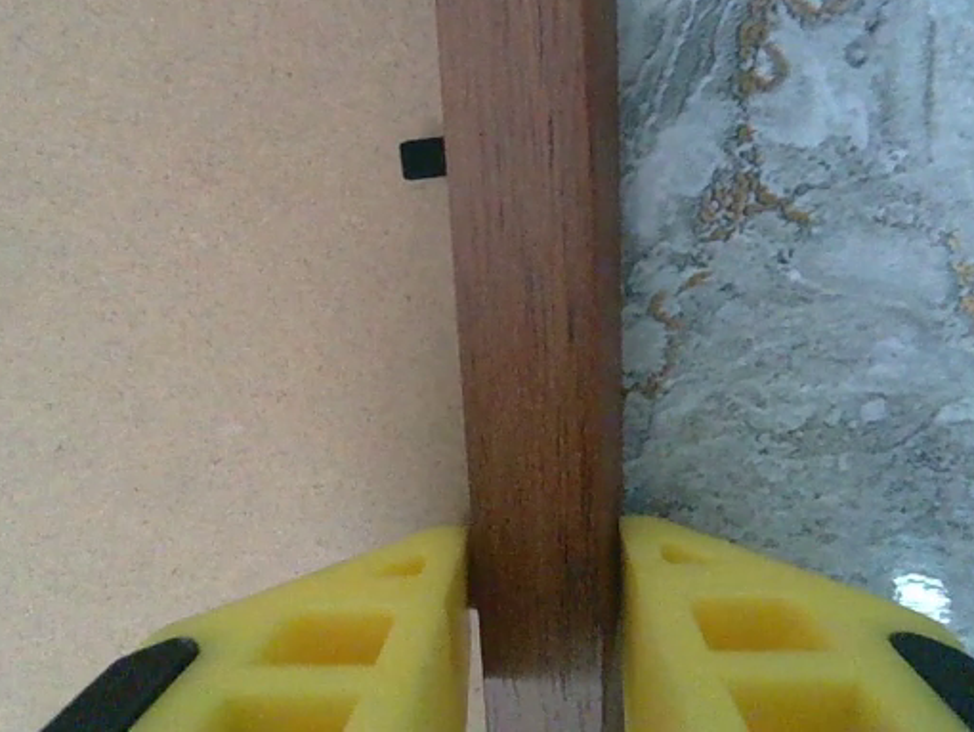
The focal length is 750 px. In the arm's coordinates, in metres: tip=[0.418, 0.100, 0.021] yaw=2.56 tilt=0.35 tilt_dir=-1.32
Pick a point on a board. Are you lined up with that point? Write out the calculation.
Board: at (169, 199)
Going straight down, the gripper lands at: (543, 556)
Offset right in the image ≈ -0.051 m
Offset up in the image ≈ 0.044 m
Image right, in the arm's axes = (cos(yaw), sin(yaw)) = (cos(2.56), sin(2.56)) = (-0.836, 0.549)
Image up, in the arm's axes = (-sin(yaw), cos(yaw)) = (-0.549, -0.836)
Move = offset right × image right + offset up × image up = -0.051 × (-0.836, 0.549) + 0.044 × (-0.549, -0.836) = (0.018, -0.065) m
Target = tip + move = (0.418, 0.100) + (0.018, -0.065) = (0.436, 0.035) m
Length of the move = √(0.018² + (-0.065)²) = 0.067 m
Lined up (within 0.02 m)? 0.067 ≥ 0.02, so no
